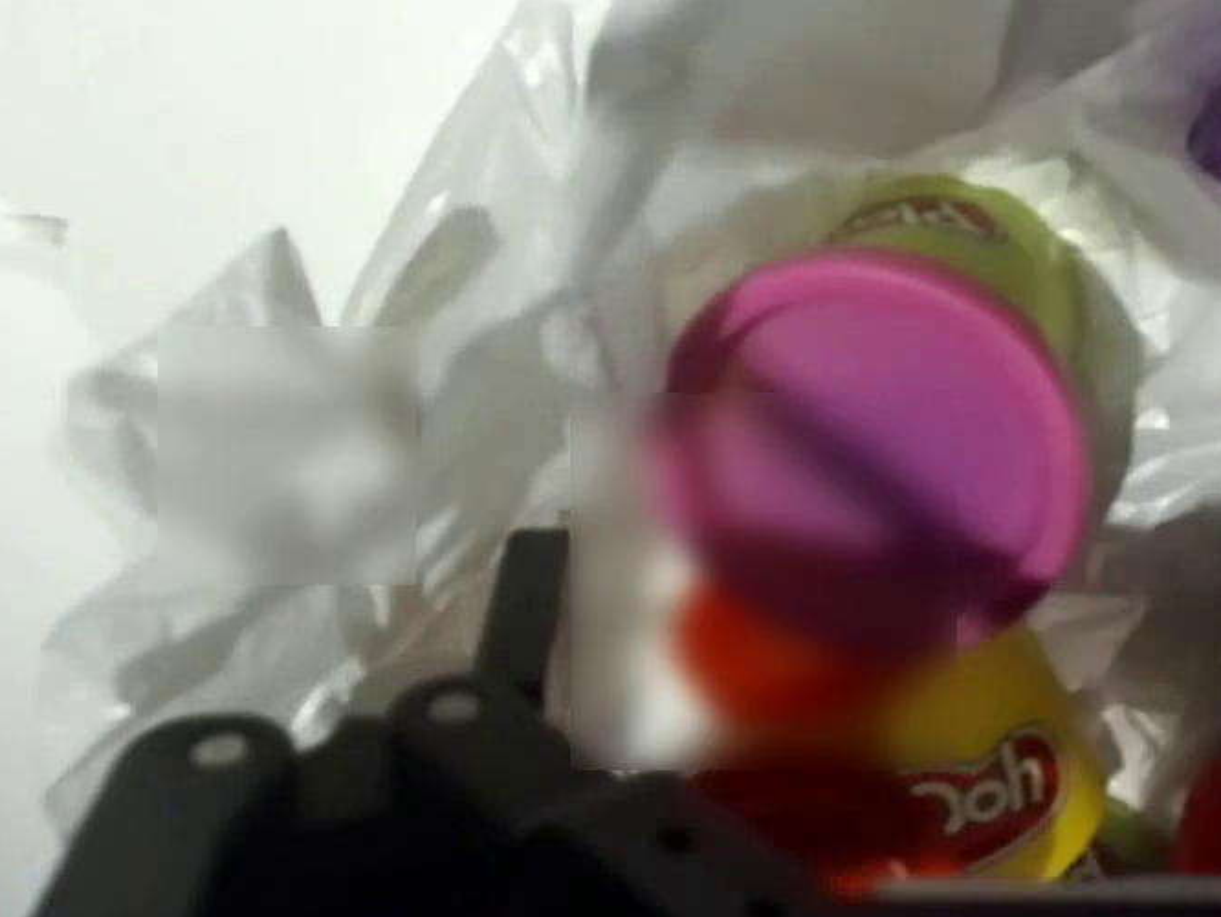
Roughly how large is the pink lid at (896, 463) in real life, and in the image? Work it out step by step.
Actual size ≈ 5.0 cm
Edge pixels: (675, 346), (1072, 556)
Size in pixels = √((1072 − 675)² + (556 − 346)²) = 449 px
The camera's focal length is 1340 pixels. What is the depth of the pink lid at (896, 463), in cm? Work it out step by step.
Depth = focal length × actual size / size in pixels = 1340 × 5.0 / 449 = 14.9 cm
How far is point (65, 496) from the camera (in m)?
0.29
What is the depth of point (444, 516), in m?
0.15
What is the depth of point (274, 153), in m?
0.23
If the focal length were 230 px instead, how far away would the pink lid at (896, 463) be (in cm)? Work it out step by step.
Depth = focal length × actual size / size in pixels = 230 × 5.0 / 449 = 2.6 cm
